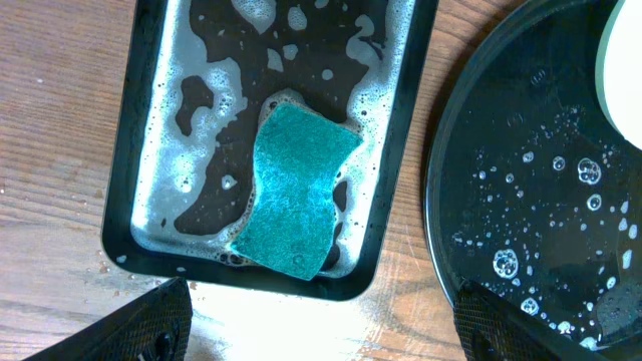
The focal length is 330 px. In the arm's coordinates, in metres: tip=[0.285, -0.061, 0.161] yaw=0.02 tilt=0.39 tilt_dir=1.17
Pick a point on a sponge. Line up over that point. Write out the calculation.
Sponge: pixel (297, 191)
Where the gripper would land: (289, 207)
Error right in the picture ~ 0.005 m
Error up in the picture ~ 0.012 m
Picture right, in the arm's axes = (cos(yaw), sin(yaw)) = (cos(0.02), sin(0.02)) = (1.000, 0.020)
Picture up, in the arm's axes = (-sin(yaw), cos(yaw)) = (-0.020, 1.000)
Move = error right * picture right + error up * picture up = 0.005 * (1.000, 0.020) + 0.012 * (-0.020, 1.000) = (0.005, 0.012) m
Target = tip + move = (0.285, -0.061) + (0.005, 0.012) = (0.290, -0.049) m
Distance to move = sqrt(0.005**2 + 0.012**2) = 0.013 m
Lined up before the move (within 0.02 m)? 0.013 < 0.02, so yes
